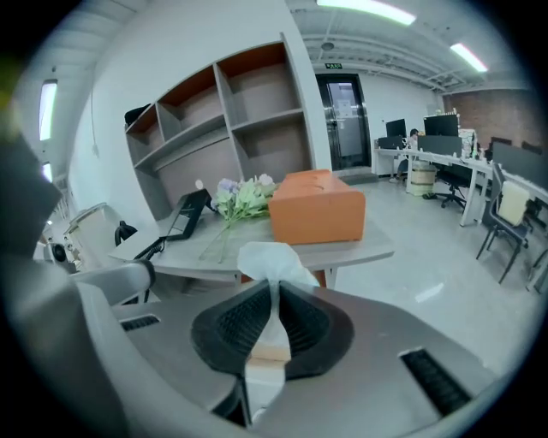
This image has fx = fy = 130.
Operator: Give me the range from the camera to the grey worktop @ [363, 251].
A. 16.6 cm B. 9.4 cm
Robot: A
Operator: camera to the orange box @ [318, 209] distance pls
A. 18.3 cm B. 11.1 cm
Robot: A
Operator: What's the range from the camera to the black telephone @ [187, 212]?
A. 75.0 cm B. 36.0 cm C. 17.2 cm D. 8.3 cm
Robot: B
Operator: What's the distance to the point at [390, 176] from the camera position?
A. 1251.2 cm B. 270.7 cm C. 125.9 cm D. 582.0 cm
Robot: B
